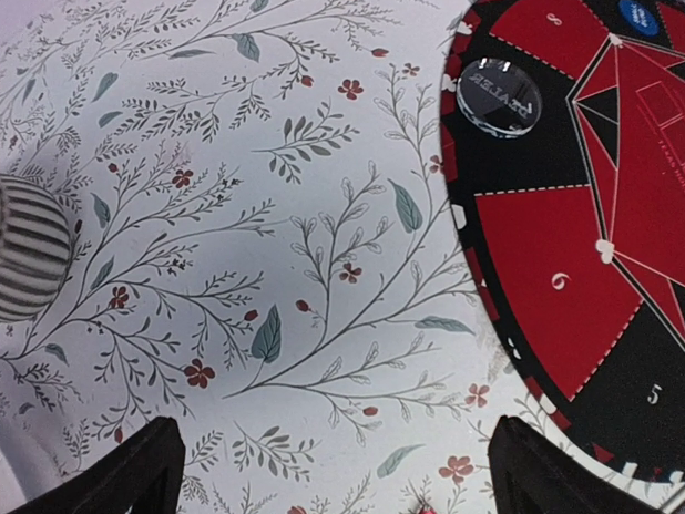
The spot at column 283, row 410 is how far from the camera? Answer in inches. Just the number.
8.0
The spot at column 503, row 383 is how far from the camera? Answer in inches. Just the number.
7.8
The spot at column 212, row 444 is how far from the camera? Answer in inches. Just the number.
7.9
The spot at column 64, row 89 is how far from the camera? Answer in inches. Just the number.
10.2
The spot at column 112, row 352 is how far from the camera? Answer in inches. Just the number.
8.4
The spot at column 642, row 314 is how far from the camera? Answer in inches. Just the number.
7.8
